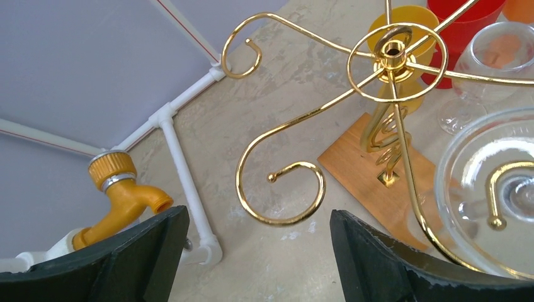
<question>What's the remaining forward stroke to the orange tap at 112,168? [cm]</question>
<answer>Still 7.4 centimetres.</answer>
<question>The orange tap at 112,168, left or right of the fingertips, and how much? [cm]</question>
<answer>From here, 13.8 centimetres left.</answer>
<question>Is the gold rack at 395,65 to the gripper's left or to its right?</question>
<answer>From what I can see, right.</answer>
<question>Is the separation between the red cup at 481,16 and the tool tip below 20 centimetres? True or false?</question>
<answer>False.</answer>
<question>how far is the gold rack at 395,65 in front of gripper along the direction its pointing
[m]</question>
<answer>0.064 metres in the pointing direction.</answer>
